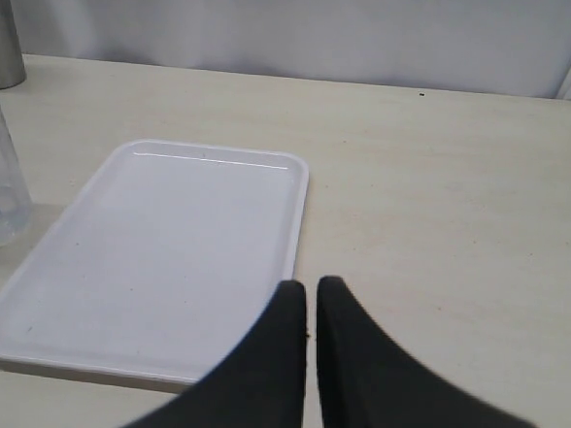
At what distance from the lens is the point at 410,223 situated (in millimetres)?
445

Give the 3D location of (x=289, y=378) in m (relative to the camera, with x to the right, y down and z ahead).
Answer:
(0.001, 0.024, 0.072)

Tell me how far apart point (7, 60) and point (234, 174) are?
1.212ft

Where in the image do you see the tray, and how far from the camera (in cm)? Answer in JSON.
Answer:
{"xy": [168, 249], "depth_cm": 40.5}

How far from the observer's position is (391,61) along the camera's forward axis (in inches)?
26.07

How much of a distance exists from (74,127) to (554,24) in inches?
23.64

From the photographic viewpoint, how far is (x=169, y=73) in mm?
696

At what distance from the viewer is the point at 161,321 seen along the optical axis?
34.8 cm

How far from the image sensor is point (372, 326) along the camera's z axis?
9.0cm

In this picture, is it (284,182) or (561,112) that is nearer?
(284,182)

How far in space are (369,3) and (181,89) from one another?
27.4 cm

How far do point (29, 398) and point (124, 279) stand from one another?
4.09 inches

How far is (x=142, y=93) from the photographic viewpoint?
25.15 inches

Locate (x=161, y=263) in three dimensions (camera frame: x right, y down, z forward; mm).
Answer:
(-100, 40, 392)

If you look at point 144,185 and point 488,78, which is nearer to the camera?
point 144,185

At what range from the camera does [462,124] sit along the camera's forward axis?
0.601 metres

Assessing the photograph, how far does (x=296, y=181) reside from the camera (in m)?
0.484

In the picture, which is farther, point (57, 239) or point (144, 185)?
point (144, 185)
